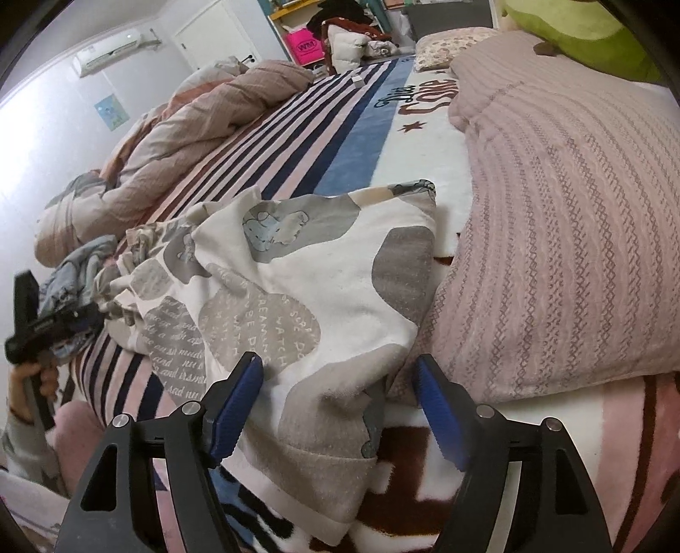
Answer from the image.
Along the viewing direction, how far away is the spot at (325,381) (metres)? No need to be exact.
0.09 metres
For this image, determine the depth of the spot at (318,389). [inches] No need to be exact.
4 inches
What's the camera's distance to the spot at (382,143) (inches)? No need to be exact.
11 inches
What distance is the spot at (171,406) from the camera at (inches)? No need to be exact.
6 inches
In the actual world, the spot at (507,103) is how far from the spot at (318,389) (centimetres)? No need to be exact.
24 centimetres
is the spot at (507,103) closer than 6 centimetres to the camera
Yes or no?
no
